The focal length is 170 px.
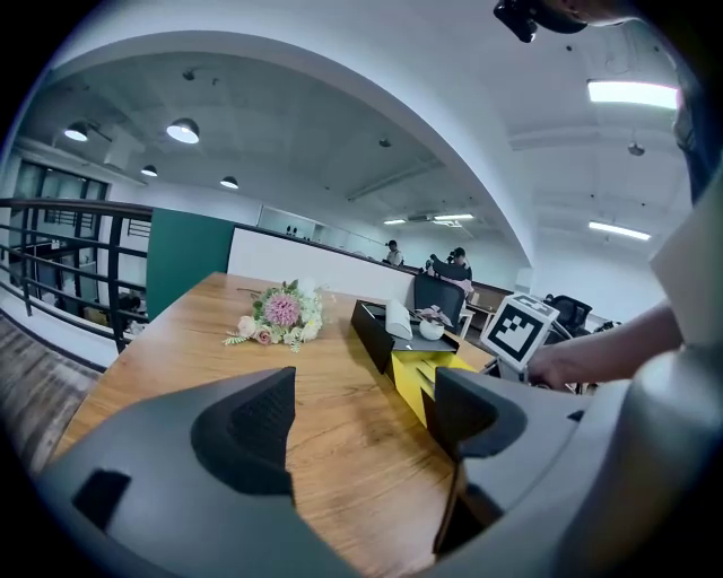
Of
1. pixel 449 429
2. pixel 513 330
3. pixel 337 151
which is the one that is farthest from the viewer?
pixel 337 151

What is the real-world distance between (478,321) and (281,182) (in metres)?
6.607

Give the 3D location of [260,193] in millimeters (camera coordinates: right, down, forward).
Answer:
(-2833, -2585, 3879)

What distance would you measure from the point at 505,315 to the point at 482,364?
43.2 cm

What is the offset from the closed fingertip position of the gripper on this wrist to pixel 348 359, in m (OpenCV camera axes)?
(-0.042, 0.095, 0.230)

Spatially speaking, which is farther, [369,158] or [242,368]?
[369,158]

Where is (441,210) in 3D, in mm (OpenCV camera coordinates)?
(2180, -2227, 4397)

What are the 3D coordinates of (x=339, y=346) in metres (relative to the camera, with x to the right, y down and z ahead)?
(-0.058, 0.134, 0.382)

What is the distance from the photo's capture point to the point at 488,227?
13.171ft

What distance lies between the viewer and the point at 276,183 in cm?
398.9

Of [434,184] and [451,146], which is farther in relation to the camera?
[434,184]

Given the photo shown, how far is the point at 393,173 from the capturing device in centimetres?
353.9

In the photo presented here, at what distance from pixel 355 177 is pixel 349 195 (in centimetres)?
86.4

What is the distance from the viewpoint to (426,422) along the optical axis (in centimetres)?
20.3

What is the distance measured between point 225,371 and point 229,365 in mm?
17

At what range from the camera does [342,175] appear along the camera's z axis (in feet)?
13.696

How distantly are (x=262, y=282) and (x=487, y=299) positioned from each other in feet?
16.448

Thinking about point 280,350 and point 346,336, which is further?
point 346,336

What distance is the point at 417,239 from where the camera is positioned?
19.050 feet

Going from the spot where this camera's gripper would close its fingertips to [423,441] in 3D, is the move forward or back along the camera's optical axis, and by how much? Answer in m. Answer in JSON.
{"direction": "forward", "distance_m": 0.068}

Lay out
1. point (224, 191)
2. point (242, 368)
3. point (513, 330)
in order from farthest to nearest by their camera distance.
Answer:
point (224, 191), point (242, 368), point (513, 330)

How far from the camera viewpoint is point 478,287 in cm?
423.7

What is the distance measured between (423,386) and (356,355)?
15.5 cm

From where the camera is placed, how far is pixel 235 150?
2.860 meters

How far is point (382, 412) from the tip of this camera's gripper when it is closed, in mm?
174

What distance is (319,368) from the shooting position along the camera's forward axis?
283mm

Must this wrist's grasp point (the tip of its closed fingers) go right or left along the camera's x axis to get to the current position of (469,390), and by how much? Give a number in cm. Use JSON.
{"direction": "right", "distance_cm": 3.4}
